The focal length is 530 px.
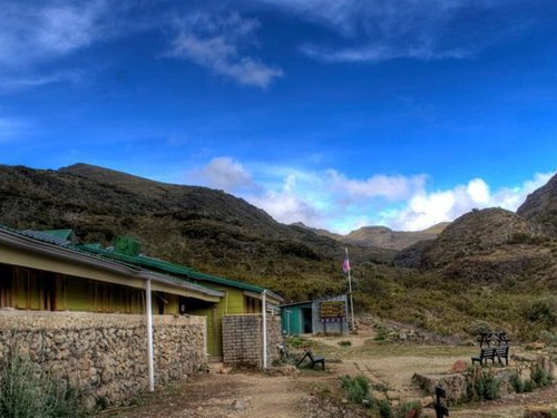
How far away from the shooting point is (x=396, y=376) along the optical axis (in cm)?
1656

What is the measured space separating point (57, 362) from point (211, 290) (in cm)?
930

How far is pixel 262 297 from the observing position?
1879 centimetres

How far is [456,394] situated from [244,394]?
5.71 m

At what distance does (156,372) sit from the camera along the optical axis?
12.5 meters

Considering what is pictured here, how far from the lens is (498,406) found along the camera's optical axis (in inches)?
505

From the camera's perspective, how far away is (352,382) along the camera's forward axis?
1305 cm

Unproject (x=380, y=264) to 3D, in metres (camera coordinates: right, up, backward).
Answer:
(14.92, -8.16, -75.77)

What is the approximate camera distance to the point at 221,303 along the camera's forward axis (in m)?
19.2

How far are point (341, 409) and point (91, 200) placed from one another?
2427 inches

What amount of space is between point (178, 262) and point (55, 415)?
119 ft

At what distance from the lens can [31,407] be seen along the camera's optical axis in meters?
7.05

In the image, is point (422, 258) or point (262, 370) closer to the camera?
point (262, 370)

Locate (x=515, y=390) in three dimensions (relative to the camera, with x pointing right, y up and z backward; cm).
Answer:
(675, -519, -1431)

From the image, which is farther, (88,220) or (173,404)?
(88,220)

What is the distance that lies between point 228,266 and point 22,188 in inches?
801

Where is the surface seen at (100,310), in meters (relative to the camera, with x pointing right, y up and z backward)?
(-3.67, -2.12, -11.38)

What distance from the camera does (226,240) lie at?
185 ft

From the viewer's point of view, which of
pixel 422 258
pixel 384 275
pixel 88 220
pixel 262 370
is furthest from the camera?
pixel 422 258

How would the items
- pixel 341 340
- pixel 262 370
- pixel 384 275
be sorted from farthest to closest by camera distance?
1. pixel 384 275
2. pixel 341 340
3. pixel 262 370

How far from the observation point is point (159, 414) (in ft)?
30.2

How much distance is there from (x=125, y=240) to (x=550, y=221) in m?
64.1

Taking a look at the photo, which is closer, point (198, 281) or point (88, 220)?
point (198, 281)
